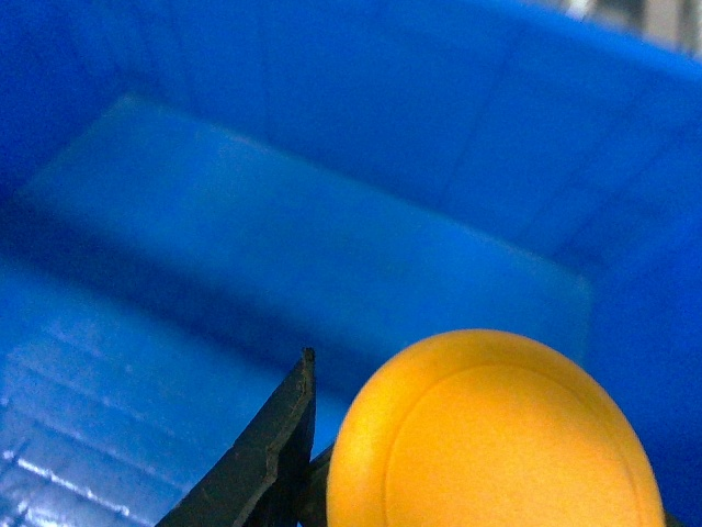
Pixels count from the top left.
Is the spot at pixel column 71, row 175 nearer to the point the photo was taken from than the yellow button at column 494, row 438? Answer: No
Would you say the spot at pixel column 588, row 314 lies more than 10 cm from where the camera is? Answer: Yes
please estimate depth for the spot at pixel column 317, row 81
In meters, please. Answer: 0.283 m
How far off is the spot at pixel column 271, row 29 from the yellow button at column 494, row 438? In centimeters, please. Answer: 27.7 cm
